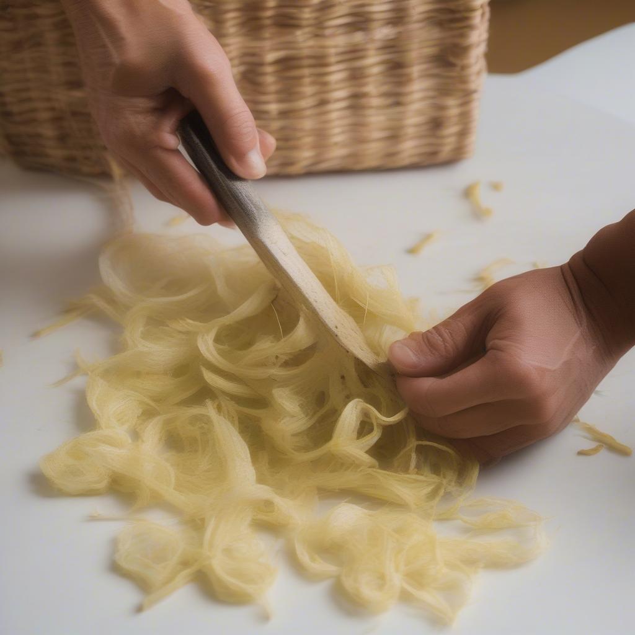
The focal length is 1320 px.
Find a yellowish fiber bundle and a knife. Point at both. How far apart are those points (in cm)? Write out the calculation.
Yellowish fiber bundle: pixel (273, 433), depth ≈ 66.3 cm
Knife: pixel (273, 242), depth ≈ 68.1 cm
Difference across the image ≈ 9.7 cm
Depth difference = 68.1 - 66.3 = 1.8 cm
Total distance = √(difference across the image² + depth difference²) = √(9.7² + 1.8²) = 9.9 cm
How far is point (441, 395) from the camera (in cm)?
63.3
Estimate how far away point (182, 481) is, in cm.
65.0
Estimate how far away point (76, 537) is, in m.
0.629
